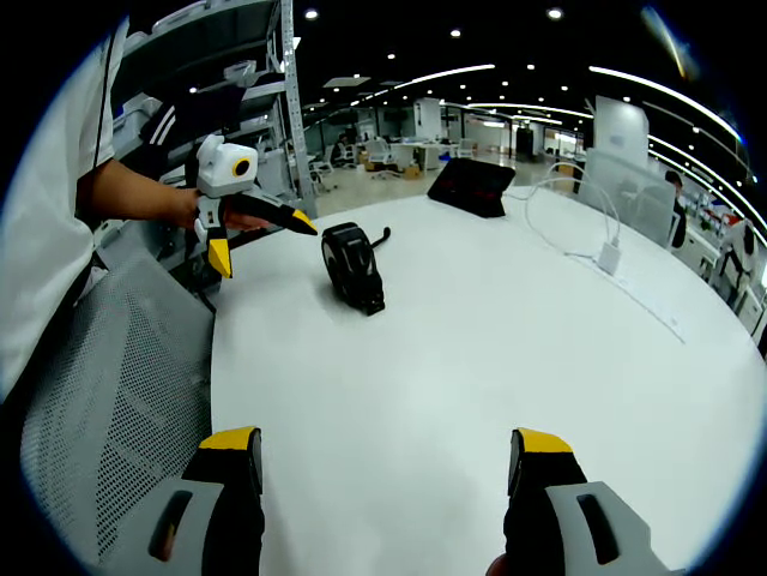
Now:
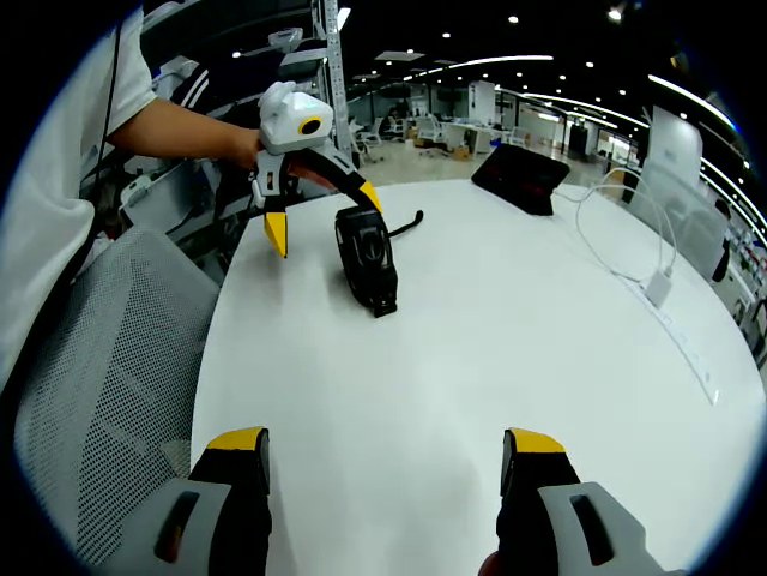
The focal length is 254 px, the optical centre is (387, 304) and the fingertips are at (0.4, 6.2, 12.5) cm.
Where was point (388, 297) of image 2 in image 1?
[376, 297]
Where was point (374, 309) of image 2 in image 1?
[366, 308]
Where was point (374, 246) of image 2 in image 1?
[362, 254]
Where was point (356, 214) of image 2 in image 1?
[341, 230]
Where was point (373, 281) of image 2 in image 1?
[362, 285]
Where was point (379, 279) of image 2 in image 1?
[366, 283]
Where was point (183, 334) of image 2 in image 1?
[187, 358]
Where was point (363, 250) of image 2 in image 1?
[352, 258]
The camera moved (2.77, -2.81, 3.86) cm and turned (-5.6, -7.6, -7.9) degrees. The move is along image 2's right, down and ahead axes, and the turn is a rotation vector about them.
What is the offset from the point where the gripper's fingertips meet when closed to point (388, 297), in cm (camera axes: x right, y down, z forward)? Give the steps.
Same point in image 1: (376, 297)
Lens distortion: small
Without the rotation = (376, 297) rotated by (5.6, 7.6, 7.9) degrees = (413, 273)
Disparity in x = 413 - 388 = 25 px
Pixels from centre = 413 - 387 = 26 px
Depth = (focal length * move right - pixels from centre * move ahead) / disparity = (254 * 2.77 - 26 * 3.86) / 25 = (703.58 - 100.36) / 25 = 603.22 / 25 = 24.1 cm
Right of the camera = (x - centre x) * depth / focal length = (388 - 387) * 24.1 / 254 = 0.1 cm
Down from the camera = (y - centre y) * depth / focal length = (297 - 304) * 24.1 / 254 = -0.7 cm
From the fingertips = (right, down, depth) - fingertips = (0.1, -0.7, 24.1) - (0.4, 6.2, 12.5) = (-0.3, -6.9, 11.6) cm
Between the fingers? no
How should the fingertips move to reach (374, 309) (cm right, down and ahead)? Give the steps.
Same point in image 1: (366, 308)
Lens distortion: small
Without the rotation = (366, 308) rotated by (5.6, 7.6, 7.9) degrees = (401, 283)
Disparity in x = 401 - 374 = 27 px
Pixels from centre = 401 - 387 = 14 px
Depth = (focal length * move right - pixels from centre * move ahead) / disparity = (254 * 2.77 - 14 * 3.86) / 27 = (703.58 - 54.04) / 27 = 649.54 / 27 = 24.1 cm
Right of the camera = (x - centre x) * depth / focal length = (374 - 387) * 24.1 / 254 = -1.2 cm
Down from the camera = (y - centre y) * depth / focal length = (309 - 304) * 24.1 / 254 = 0.5 cm
From the fingertips = (right, down, depth) - fingertips = (-1.2, 0.5, 24.1) - (0.4, 6.2, 12.5) = (-1.6, -5.7, 11.6) cm
Between the fingers? no
